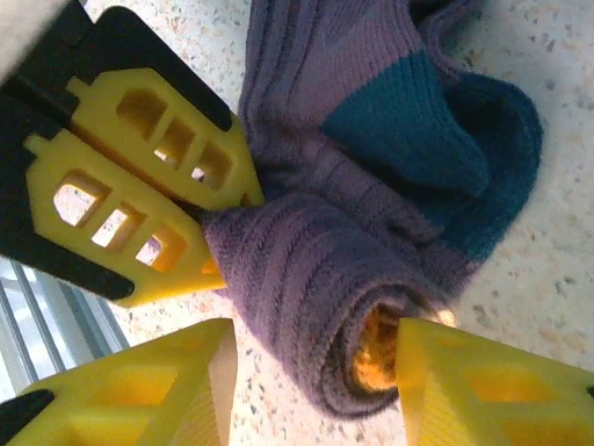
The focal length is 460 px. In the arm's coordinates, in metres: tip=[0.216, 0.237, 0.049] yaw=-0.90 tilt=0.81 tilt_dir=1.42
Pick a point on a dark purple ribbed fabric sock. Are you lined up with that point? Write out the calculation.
Dark purple ribbed fabric sock: pixel (396, 157)
Where the gripper would land, going straight down: (315, 342)
Gap right in the picture: about 0.008 m
Gap up in the picture: about 0.039 m
Picture right, in the arm's axes = (cos(yaw), sin(yaw)) = (cos(-0.90), sin(-0.90)) = (0.622, -0.783)
Picture up, in the arm's axes = (-sin(yaw), cos(yaw)) = (0.783, 0.622)
Move = gap right * picture right + gap up * picture up = 0.008 * (0.622, -0.783) + 0.039 * (0.783, 0.622) = (0.036, 0.018) m
New position = tip + move = (0.216, 0.237) + (0.036, 0.018) = (0.252, 0.255) m
Distance to move = sqrt(0.036^2 + 0.018^2) = 0.040 m
Lined up (within 0.02 m)? 0.040 >= 0.02, so no
